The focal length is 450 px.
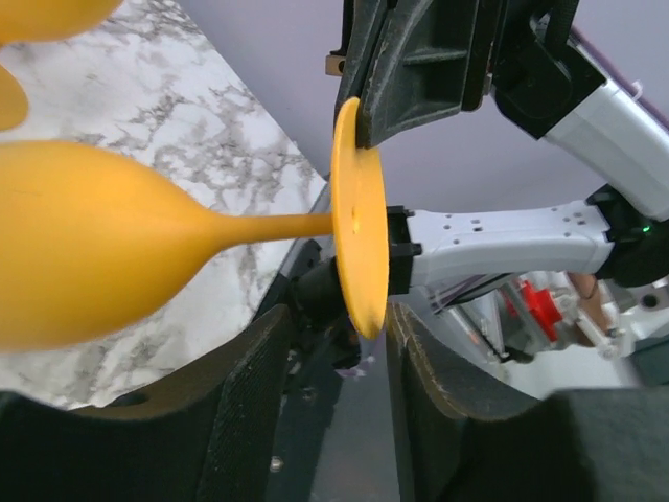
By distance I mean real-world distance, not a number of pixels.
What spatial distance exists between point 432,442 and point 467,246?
1.219ft

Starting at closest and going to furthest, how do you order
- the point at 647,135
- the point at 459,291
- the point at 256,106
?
1. the point at 647,135
2. the point at 256,106
3. the point at 459,291

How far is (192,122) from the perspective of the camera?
20.32 inches

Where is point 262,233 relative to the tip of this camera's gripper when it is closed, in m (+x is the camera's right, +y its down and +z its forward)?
(-0.024, -0.026, 0.001)

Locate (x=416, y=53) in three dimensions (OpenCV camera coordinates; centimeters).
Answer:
(3.1, -7.4, 16.8)

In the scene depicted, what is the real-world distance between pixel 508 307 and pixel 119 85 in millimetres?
1227

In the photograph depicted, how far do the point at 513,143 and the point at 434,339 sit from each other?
0.62 m

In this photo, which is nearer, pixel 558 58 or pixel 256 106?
pixel 558 58

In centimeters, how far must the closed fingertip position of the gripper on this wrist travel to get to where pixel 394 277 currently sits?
28.0

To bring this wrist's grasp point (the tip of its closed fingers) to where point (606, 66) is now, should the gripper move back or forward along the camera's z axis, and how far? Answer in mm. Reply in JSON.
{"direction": "forward", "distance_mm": 151}

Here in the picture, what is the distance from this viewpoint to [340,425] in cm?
46.1

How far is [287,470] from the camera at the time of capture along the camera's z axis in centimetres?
38.3

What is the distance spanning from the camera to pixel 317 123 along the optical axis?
2.299 feet

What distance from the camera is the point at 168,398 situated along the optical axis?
0.07 meters

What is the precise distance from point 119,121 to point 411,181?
43.3cm

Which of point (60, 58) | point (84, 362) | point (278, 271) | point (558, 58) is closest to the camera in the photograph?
point (558, 58)

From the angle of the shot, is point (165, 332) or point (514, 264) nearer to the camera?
point (165, 332)

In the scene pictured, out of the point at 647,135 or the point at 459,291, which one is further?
the point at 459,291

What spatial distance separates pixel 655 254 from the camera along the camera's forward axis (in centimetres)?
39.6

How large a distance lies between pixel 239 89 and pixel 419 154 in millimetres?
278

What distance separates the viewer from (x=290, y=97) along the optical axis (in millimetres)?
688

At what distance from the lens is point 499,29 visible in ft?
0.62

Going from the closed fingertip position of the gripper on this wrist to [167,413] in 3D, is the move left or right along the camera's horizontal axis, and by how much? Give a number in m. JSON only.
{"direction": "left", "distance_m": 0.023}

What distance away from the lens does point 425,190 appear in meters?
0.72

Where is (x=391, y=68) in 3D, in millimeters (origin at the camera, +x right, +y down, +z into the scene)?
(18, -58, 144)

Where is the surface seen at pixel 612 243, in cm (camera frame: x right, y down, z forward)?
(25.8, -0.7, 40.5)

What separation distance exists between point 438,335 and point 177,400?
731 mm
